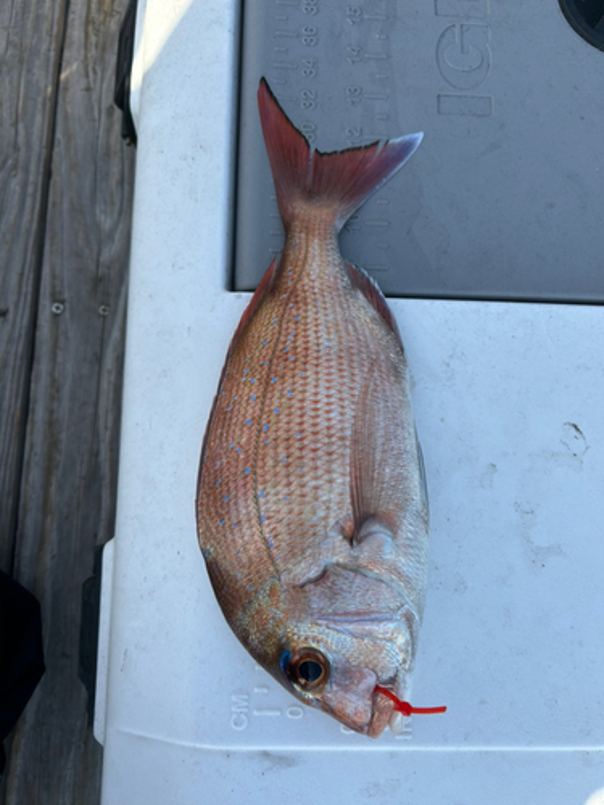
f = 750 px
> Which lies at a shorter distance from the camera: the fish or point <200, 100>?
fish
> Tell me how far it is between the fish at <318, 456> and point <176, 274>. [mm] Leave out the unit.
141
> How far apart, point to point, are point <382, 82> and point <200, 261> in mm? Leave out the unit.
154
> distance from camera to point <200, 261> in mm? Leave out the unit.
430
